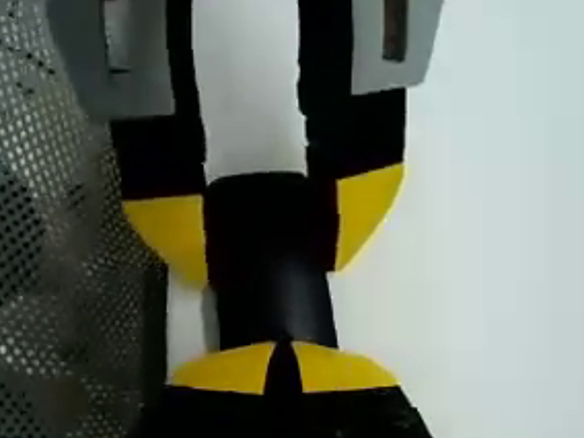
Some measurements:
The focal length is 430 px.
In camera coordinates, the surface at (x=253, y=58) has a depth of 7.2 inches.
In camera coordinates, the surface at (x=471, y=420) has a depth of 5.7 inches.
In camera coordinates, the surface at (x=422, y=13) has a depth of 3.5 inches.
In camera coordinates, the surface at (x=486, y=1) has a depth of 8.1 inches.
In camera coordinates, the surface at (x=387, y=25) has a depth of 3.6 inches.
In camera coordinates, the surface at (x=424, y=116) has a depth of 7.1 inches.
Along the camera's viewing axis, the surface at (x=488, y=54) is 7.6 inches out.
